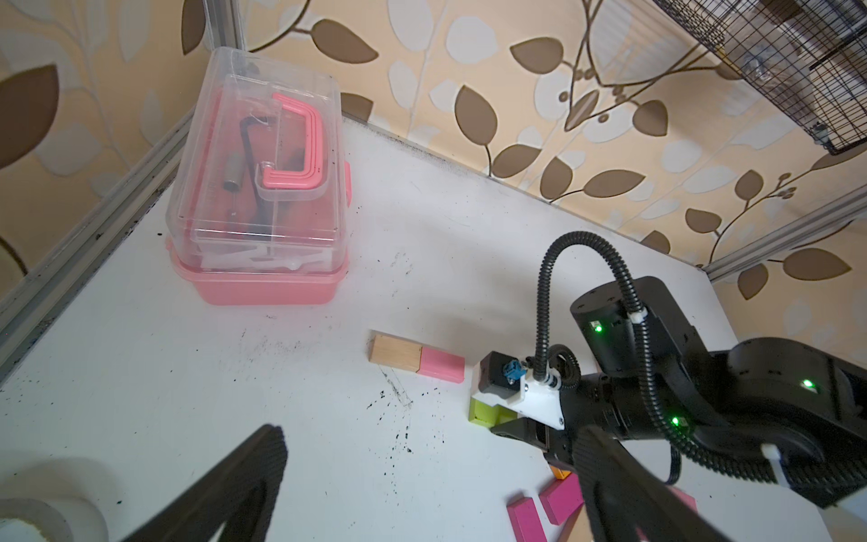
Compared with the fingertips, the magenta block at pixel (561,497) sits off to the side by 0.150 metres right.
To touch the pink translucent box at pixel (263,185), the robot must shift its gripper 0.157 metres left, 0.027 metres up and 0.222 metres forward.
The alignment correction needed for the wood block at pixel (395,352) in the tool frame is 0.044 metres left and 0.157 metres down.
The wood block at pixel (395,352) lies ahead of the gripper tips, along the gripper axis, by 0.217 metres.
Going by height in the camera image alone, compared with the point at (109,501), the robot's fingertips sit higher.
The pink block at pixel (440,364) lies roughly 0.285 metres from the fingertips.
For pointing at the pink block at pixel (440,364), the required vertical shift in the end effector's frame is down.
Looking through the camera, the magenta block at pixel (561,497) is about 0.351 metres away.
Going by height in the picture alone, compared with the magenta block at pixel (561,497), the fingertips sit higher.
